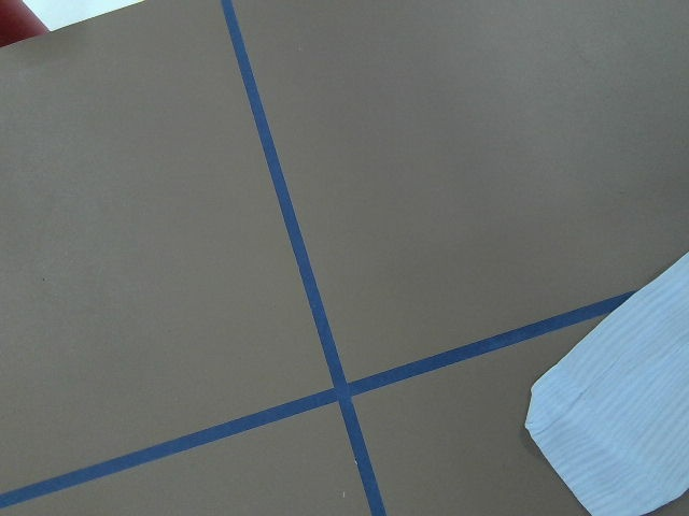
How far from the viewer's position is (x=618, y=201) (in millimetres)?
392

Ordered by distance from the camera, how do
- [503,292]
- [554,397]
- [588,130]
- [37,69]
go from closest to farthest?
[554,397] → [503,292] → [588,130] → [37,69]

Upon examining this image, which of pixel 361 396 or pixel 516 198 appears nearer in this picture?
pixel 361 396

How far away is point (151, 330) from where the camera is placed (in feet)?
1.29

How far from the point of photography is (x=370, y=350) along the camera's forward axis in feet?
1.24

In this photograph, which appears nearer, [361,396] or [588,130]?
[361,396]

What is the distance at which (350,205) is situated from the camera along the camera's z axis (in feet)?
1.33

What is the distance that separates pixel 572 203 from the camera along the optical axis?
394 mm

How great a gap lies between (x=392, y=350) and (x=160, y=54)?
13.19 inches

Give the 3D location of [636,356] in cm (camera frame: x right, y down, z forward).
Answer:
(21.1, 6.9, 36.2)

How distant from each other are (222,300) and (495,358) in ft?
0.70

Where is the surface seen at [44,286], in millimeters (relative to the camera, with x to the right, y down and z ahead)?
(-245, 21, 408)

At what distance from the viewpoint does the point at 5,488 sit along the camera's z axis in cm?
37.1

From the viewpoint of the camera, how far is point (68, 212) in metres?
0.42

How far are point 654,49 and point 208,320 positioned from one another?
0.43m

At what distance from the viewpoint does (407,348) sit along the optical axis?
0.38m

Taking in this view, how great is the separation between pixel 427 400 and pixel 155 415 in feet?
0.67

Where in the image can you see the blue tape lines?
[296,245]
